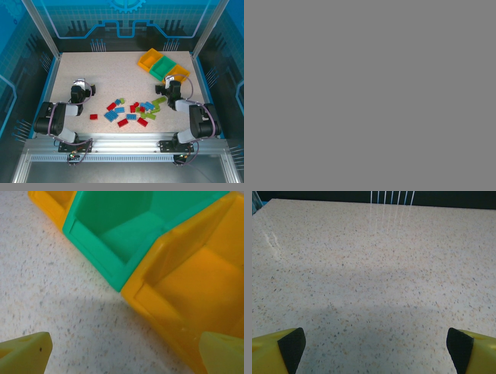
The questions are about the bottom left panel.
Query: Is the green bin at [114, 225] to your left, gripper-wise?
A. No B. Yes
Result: B
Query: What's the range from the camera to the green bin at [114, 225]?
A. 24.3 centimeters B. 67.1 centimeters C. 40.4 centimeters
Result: A
